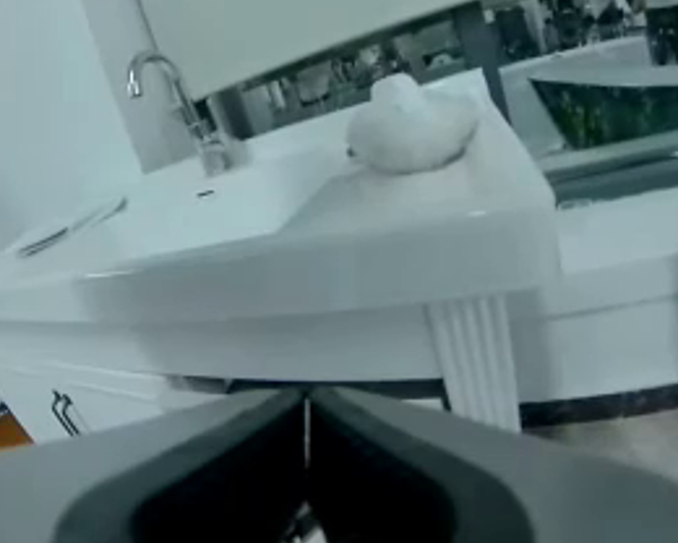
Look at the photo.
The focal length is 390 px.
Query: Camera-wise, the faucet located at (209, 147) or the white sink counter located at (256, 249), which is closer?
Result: the white sink counter
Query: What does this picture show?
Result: It shows a white sink counter with a curved metal faucet and a bundled white item on top, seen from above a gripper.
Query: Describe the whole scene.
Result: A white sink counter with a shiny curved faucet stretches across the view, with a soft-looking white bundle resting on its right side. White cabinetry with dark handles is below it on the left, and a fluted white support stands under the right part. The gripper's jaws are at the bottom, and a cluttered area is visible behind the counter.
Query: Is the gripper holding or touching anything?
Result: No, the gripper does not appear to be holding or touching anything.
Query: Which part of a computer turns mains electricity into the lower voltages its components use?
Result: The power supply unit
